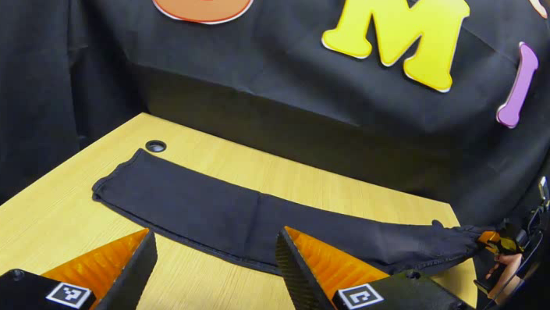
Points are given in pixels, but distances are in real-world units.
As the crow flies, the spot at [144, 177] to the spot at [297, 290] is 8 in.
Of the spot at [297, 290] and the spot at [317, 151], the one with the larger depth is the spot at [317, 151].
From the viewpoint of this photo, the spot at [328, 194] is 13 in away.
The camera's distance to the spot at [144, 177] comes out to 9 in.
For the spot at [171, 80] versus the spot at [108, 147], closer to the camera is the spot at [108, 147].
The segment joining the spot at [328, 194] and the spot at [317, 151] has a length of 3 in.
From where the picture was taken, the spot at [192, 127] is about 14 in away.
